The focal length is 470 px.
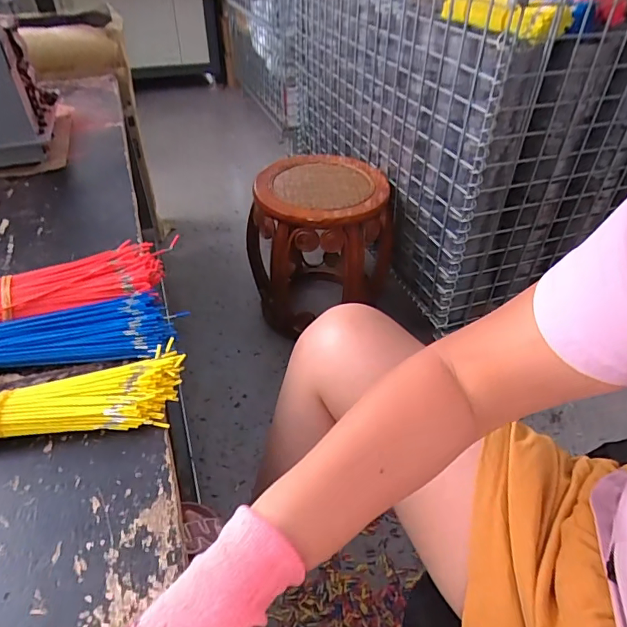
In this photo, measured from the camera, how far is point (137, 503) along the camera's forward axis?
0.34 m

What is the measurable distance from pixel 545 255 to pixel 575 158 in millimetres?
232

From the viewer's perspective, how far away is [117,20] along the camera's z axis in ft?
3.71

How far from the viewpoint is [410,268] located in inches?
44.80

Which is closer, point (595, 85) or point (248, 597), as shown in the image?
point (248, 597)

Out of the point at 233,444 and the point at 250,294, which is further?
the point at 250,294

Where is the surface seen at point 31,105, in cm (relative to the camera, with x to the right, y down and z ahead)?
(-43.5, -32.2, 72.4)

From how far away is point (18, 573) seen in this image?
12.12 inches

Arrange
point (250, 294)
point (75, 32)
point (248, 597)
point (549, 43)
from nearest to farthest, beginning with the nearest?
point (248, 597)
point (549, 43)
point (75, 32)
point (250, 294)

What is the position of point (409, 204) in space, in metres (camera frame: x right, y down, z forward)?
(0.218, -0.247, 1.060)

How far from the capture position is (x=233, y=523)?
24.5 centimetres

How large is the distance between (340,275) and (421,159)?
478 mm

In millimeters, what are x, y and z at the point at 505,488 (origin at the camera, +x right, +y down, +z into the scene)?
(172, 157, 420)

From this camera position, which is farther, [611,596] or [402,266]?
[402,266]

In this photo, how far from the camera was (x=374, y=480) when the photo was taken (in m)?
0.28

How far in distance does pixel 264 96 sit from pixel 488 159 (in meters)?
1.56

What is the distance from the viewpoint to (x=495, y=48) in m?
0.72

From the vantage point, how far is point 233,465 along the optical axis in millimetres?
966

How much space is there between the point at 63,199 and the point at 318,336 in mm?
444

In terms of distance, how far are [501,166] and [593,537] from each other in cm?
66.7

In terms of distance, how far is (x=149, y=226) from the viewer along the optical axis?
1.34m

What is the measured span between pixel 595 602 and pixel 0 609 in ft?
1.27

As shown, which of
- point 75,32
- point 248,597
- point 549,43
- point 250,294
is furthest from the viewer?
point 250,294
